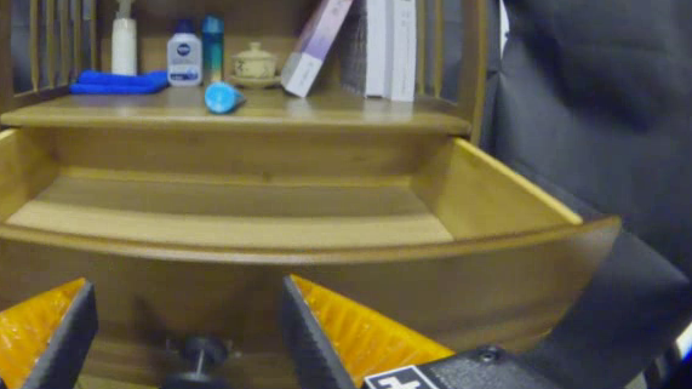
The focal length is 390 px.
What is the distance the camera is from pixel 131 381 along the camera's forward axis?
0.620ft

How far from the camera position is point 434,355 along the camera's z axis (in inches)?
4.09

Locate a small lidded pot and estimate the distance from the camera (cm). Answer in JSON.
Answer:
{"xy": [255, 63], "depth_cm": 57.9}

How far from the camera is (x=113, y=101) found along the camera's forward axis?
0.42 m

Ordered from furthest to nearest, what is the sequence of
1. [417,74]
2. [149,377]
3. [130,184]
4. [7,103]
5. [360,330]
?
[417,74] → [130,184] → [7,103] → [149,377] → [360,330]

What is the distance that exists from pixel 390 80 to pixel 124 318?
503mm

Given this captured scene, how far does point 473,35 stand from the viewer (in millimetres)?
399

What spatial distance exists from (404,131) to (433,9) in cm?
27.2

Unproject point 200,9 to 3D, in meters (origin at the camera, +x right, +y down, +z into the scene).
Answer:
(-0.239, -0.378, 0.583)

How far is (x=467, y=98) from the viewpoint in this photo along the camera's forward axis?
1.419 ft

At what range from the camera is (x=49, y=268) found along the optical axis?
0.14 metres

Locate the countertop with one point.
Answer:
[379, 114]

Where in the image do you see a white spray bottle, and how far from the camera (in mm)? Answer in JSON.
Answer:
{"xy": [125, 35], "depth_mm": 527}

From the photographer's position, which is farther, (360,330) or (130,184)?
(130,184)

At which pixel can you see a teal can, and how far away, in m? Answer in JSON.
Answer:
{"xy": [212, 41], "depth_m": 0.590}

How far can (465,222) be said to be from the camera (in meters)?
0.40

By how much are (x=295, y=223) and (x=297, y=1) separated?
1.565 feet

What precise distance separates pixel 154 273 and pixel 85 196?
328 mm

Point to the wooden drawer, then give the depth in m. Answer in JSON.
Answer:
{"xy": [258, 278], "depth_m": 0.159}

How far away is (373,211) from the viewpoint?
0.47 metres

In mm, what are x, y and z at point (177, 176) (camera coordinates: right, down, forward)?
(-216, -24, 470)

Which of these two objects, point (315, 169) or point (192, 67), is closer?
point (315, 169)

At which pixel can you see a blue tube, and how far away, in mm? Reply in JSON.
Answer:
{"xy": [219, 97], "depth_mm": 356}
